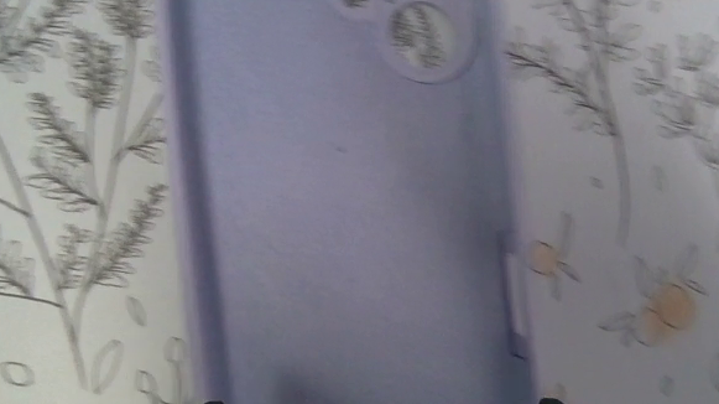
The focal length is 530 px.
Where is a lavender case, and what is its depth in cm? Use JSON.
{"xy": [340, 156], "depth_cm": 12.3}
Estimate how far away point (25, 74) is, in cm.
11.1
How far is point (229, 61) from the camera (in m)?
0.119
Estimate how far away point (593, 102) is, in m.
0.140
